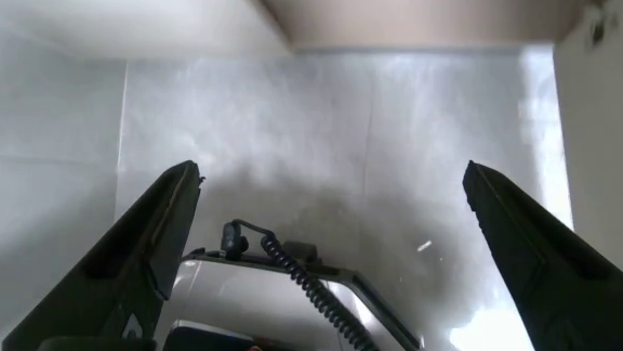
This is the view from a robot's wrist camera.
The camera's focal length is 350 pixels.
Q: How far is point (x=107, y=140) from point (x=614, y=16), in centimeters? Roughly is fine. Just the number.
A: 86
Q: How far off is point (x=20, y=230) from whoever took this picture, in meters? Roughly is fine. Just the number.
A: 0.58
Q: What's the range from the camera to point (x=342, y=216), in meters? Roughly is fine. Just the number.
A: 0.69
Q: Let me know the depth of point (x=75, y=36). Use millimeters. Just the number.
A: 585
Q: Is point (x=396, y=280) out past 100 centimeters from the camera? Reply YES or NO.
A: NO.
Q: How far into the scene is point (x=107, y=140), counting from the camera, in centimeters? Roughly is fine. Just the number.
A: 77
